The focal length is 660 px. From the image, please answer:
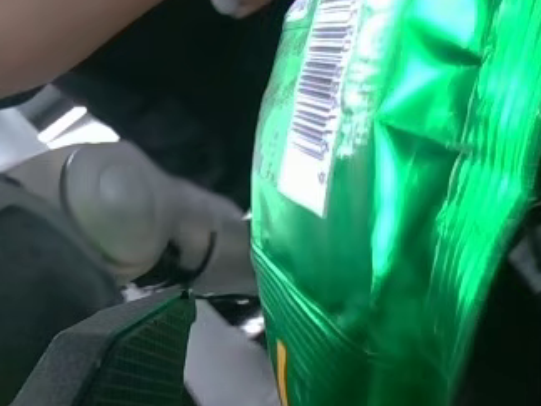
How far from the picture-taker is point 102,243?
335mm

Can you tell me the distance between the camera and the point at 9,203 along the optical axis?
30.8 cm

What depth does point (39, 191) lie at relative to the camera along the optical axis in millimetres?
327

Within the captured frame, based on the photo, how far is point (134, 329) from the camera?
0.270 feet

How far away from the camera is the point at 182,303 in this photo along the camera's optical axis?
96 millimetres

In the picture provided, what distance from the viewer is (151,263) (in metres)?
0.362

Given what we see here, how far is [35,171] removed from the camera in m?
0.336

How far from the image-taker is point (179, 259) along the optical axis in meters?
0.380

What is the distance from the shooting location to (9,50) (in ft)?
2.028

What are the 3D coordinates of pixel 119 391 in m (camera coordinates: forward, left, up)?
(0.076, 0.017, -0.021)
